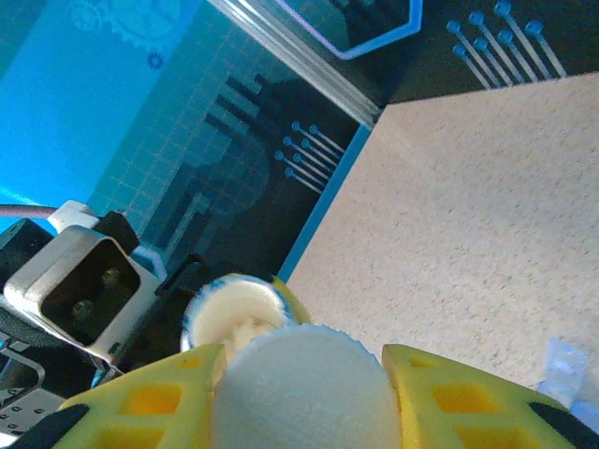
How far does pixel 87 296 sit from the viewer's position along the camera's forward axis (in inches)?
6.35

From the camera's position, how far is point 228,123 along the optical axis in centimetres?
73.6

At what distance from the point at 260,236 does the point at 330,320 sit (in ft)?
0.93

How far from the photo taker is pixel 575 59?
16.83 inches

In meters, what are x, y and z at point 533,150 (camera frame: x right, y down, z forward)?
(0.286, -0.096, 0.447)

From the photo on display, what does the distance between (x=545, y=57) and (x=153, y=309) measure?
522 mm

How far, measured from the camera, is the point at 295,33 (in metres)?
0.72

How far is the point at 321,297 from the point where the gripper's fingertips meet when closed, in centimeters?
56.8

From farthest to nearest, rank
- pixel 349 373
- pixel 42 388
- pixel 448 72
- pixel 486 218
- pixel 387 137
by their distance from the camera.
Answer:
pixel 387 137
pixel 448 72
pixel 486 218
pixel 42 388
pixel 349 373

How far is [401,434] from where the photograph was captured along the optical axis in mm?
68

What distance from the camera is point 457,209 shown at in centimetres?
50.0

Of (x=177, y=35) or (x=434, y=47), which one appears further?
(x=177, y=35)

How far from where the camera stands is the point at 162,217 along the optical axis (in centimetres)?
71.9

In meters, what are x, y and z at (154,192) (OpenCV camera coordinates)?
(-0.281, -0.070, 0.705)

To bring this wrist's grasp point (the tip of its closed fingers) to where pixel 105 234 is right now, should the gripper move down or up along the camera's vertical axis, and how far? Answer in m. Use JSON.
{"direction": "up", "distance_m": 0.032}

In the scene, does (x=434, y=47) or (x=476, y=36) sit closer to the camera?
(x=476, y=36)

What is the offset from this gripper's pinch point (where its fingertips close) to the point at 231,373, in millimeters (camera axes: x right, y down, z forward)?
(-16, -4, -16)

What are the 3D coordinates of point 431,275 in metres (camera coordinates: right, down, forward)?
(0.173, 0.062, 0.483)

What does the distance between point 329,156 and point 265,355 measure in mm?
792

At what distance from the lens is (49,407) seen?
0.831ft

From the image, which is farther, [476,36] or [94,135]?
[94,135]

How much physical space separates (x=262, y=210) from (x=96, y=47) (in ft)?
1.38

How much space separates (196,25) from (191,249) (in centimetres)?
43.0

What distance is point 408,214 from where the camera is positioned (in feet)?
1.88

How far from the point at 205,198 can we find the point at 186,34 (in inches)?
12.19

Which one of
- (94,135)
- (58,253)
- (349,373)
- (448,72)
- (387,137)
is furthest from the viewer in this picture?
(387,137)

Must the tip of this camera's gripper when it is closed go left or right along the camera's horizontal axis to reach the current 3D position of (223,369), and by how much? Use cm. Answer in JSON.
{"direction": "left", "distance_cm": 1.8}
